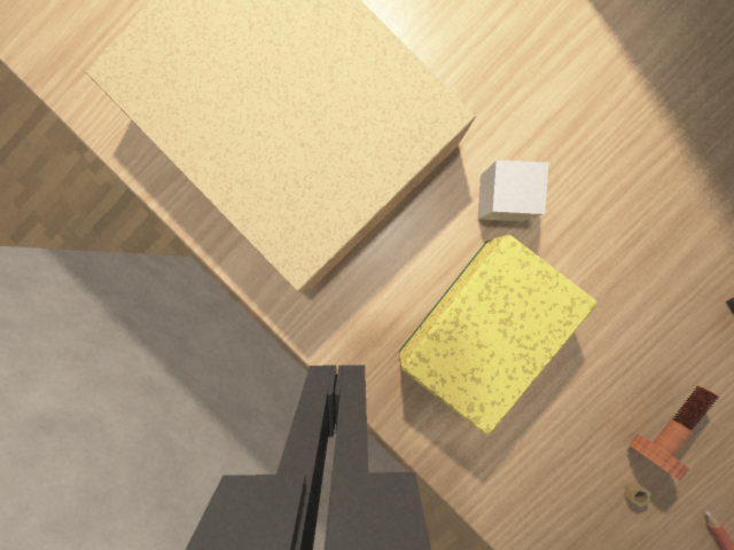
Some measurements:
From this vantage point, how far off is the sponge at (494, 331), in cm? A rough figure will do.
19
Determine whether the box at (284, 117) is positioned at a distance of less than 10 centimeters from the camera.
No.
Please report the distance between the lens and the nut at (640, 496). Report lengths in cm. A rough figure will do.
23
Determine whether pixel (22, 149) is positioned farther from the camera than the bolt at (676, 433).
Yes.
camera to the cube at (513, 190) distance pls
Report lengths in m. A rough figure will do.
0.20
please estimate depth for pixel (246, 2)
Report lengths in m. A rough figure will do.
0.19
